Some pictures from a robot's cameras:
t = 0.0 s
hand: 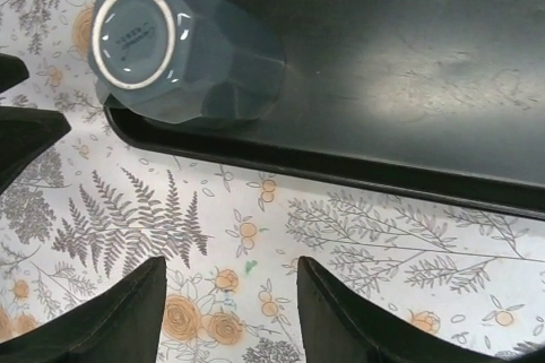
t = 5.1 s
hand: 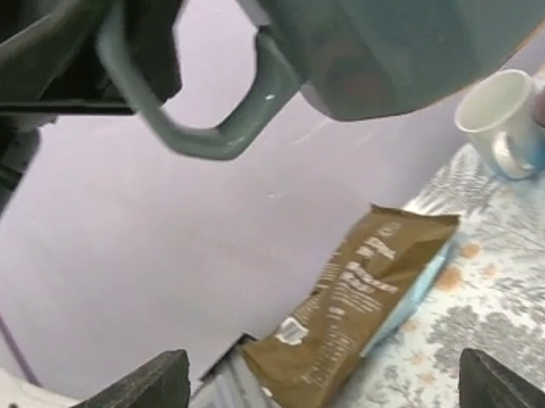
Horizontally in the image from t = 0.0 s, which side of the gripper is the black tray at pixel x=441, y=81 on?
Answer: right
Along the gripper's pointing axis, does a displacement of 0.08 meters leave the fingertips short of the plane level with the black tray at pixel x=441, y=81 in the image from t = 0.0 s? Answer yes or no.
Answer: yes
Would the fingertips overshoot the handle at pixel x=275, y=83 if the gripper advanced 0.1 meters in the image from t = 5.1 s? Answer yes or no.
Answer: yes
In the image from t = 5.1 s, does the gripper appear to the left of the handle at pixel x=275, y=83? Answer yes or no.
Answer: no
